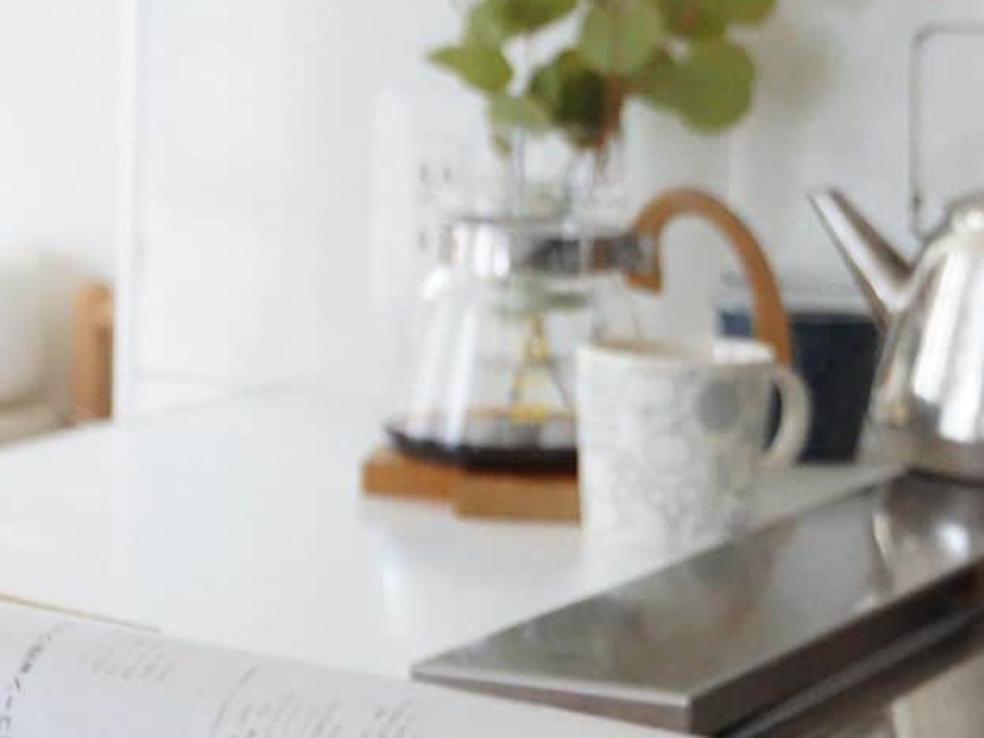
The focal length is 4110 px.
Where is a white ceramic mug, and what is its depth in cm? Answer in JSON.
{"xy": [681, 436], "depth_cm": 190.9}
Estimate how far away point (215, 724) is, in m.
1.550
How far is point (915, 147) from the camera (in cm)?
221.2
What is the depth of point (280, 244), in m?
2.396
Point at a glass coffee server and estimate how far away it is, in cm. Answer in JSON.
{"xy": [540, 315], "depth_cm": 204.1}
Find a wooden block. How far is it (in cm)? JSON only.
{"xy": [469, 487], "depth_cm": 201.5}
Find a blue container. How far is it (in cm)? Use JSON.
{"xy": [820, 354], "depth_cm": 220.6}
